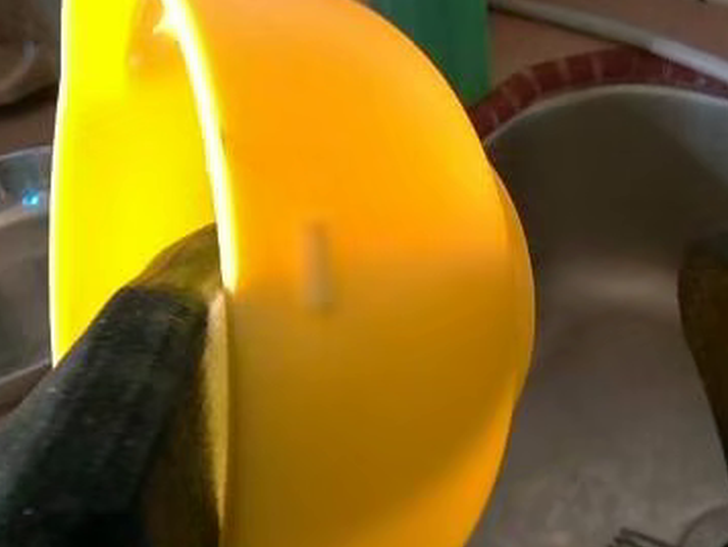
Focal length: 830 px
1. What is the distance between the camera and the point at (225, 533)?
0.080 m
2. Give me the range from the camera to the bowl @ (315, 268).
0.082 m
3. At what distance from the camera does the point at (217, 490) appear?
0.077 m
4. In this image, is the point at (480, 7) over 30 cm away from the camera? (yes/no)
Yes
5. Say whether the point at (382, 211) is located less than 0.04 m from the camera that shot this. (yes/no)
No
